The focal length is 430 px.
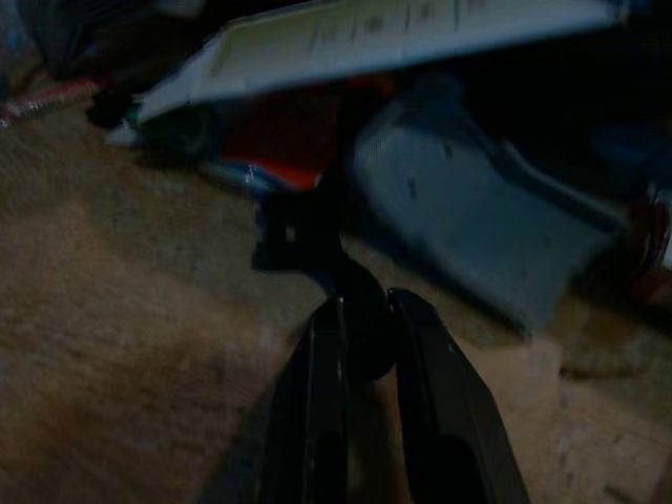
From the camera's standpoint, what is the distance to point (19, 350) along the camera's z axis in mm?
122

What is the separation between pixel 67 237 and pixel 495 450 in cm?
14.6

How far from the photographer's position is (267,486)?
65 mm

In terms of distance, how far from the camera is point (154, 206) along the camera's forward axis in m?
0.156

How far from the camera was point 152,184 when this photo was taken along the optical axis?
16.4cm

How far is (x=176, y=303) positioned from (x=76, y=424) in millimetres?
40

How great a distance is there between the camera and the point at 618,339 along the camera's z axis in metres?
0.132

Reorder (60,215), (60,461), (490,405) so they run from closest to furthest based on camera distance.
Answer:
(490,405) < (60,461) < (60,215)

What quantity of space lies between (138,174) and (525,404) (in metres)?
0.156

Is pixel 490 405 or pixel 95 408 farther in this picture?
pixel 95 408

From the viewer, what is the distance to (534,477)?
109 mm

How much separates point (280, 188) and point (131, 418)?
0.259ft

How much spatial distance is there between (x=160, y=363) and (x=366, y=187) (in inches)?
3.09

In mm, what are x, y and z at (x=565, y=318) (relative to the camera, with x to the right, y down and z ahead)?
(72, 23, 136)

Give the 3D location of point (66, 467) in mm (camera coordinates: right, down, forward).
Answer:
(-65, 53, 104)

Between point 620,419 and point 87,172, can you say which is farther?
point 87,172

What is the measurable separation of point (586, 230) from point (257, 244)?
0.364 feet

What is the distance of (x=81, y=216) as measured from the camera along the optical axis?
6.01 inches

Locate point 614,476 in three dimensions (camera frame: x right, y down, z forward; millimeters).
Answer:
(69, 57, 107)

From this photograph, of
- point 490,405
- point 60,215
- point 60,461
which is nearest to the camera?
point 490,405

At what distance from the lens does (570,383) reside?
4.87 inches

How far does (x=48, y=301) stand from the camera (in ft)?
0.431

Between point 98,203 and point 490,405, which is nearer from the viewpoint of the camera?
point 490,405
